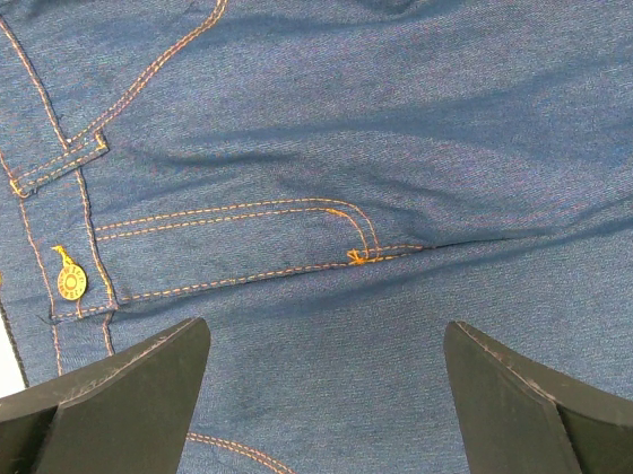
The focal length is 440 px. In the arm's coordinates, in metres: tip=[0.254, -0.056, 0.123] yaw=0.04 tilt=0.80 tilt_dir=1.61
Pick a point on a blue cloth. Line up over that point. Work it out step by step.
Blue cloth: pixel (332, 180)
Spot straight below the gripper: (333, 291)
Gap right in the picture ≈ -0.001 m
Gap up in the picture ≈ 0.064 m
Picture right, in the arm's axes = (cos(yaw), sin(yaw)) = (cos(0.04), sin(0.04)) = (0.999, 0.040)
Picture up, in the arm's axes = (-sin(yaw), cos(yaw)) = (-0.040, 0.999)
Move = gap right · picture right + gap up · picture up = -0.001 · (0.999, 0.040) + 0.064 · (-0.040, 0.999) = (-0.004, 0.064) m
Target = tip + move = (0.254, -0.056) + (-0.004, 0.064) = (0.250, 0.008) m
Length of the move = √((-0.004)² + 0.064²) = 0.064 m
Already lined up (within 0.02 m)? 0.064 ≥ 0.02, so no
